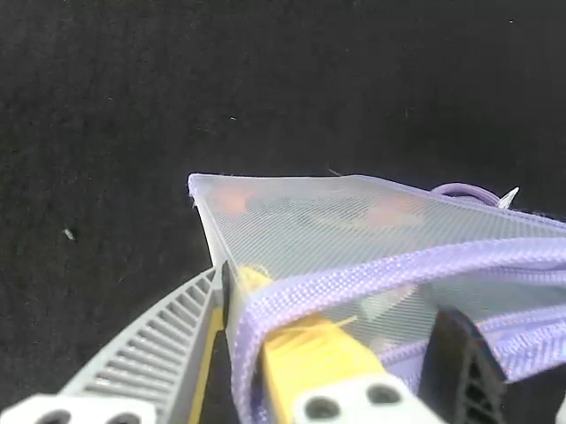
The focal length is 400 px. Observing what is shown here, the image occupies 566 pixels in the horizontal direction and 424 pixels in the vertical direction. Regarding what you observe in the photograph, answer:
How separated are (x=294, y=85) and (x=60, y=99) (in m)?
0.166

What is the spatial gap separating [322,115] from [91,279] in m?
0.205

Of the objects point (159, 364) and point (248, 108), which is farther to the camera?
point (248, 108)

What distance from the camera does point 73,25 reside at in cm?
28.3

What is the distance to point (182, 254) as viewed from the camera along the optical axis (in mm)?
290

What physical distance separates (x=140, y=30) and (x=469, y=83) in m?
0.253

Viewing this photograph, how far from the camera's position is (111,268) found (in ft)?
0.934

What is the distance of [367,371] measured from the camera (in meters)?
0.082

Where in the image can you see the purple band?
(354, 278)

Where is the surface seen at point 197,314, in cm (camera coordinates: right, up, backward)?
(-2.0, -2.9, -10.7)

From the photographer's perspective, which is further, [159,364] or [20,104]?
[20,104]

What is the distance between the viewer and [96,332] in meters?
0.283

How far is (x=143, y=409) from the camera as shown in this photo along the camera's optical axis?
0.232ft

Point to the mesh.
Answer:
[336, 222]

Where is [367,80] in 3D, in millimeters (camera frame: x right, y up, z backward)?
(72, 96, -308)

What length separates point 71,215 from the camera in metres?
0.282

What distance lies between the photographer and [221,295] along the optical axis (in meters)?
0.120

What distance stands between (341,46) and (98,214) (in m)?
0.217
